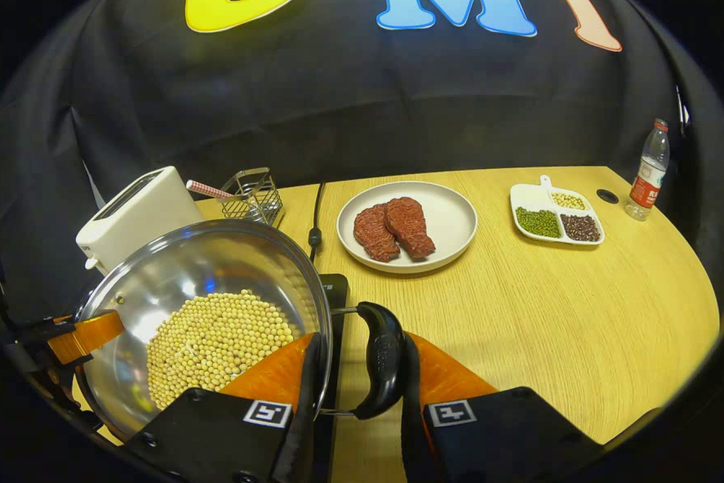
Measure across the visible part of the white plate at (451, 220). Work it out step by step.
True size ≈ 20.5 cm
Edge pixels: (337, 227), (477, 227)
Size in the image = 477 - 337 = 140 px
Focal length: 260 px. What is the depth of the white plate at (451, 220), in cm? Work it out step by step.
Depth = focal length · true size / size in the image = 260 · 20.5 / 140 = 38.1 cm
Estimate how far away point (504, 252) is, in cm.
32.6
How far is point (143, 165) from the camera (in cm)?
52.9
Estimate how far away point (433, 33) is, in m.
0.36
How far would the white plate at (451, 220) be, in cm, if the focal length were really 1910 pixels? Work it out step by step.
Depth = focal length · true size / size in the image = 1910 · 20.5 / 140 = 279.7 cm
